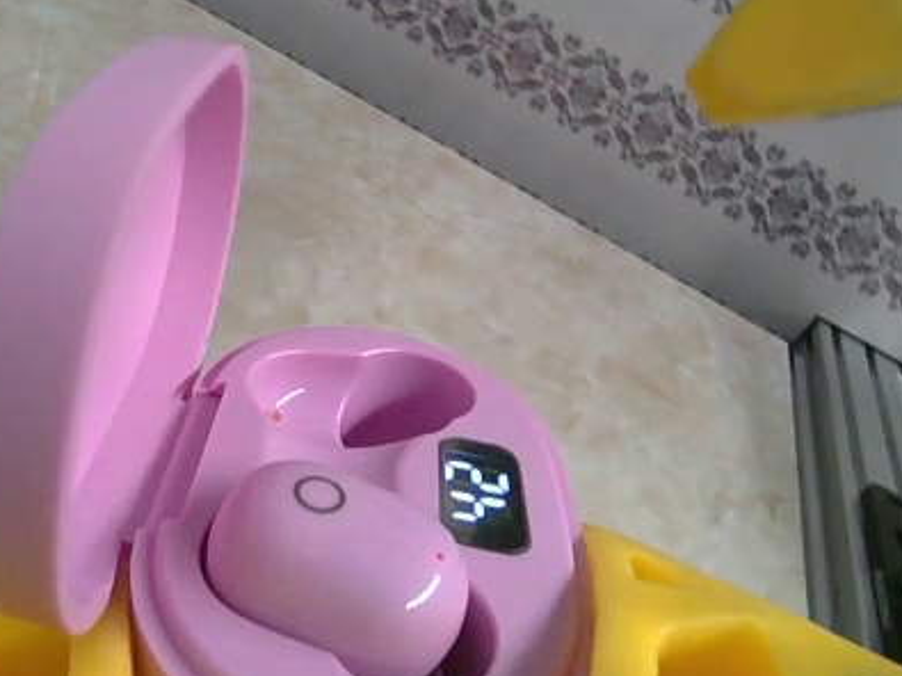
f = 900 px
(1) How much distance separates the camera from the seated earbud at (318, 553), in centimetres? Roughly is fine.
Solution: 7 centimetres
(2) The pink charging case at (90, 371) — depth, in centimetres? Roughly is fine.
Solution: 6 centimetres
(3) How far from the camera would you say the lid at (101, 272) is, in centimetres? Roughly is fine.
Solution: 6 centimetres
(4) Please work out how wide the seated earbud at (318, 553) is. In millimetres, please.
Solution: 14 millimetres
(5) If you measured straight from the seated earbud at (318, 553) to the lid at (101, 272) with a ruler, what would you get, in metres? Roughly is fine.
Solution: 0.03 metres
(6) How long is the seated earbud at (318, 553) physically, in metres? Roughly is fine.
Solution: 0.02 metres
